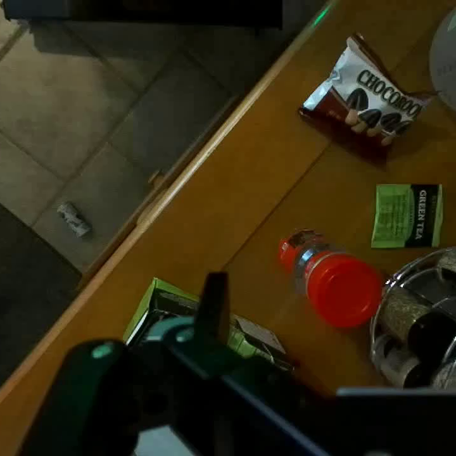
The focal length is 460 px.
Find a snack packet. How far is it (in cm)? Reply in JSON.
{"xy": [372, 102], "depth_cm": 41.4}
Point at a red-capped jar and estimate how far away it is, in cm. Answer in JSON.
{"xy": [344, 292], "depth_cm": 34.1}
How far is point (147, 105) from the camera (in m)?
1.26
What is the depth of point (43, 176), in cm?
125.6
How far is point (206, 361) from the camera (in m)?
0.10
